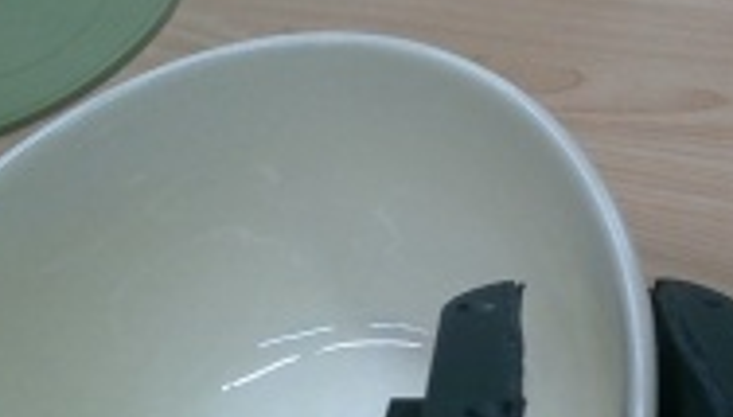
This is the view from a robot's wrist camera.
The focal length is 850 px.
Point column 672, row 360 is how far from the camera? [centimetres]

8.4 cm.

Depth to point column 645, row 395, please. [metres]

0.086 m.

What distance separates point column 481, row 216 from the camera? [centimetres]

16.1 cm.

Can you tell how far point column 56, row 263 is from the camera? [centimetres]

18.3 cm.

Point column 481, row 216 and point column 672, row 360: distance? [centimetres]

7.9 cm.

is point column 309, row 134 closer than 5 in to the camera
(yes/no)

No.

